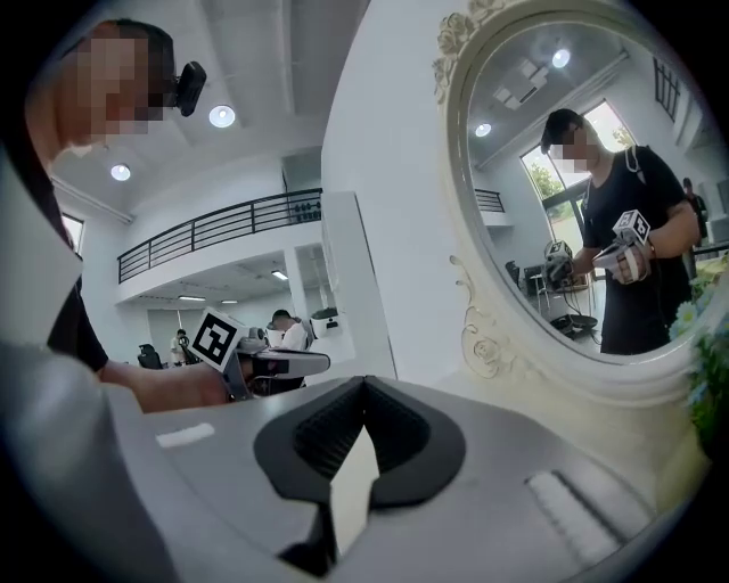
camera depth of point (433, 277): 52.3 centimetres
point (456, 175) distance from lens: 30.5 centimetres
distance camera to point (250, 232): 310.1 centimetres
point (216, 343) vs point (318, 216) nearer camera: Point (216, 343)
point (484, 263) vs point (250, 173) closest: Point (484, 263)
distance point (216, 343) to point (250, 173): 510.6 centimetres
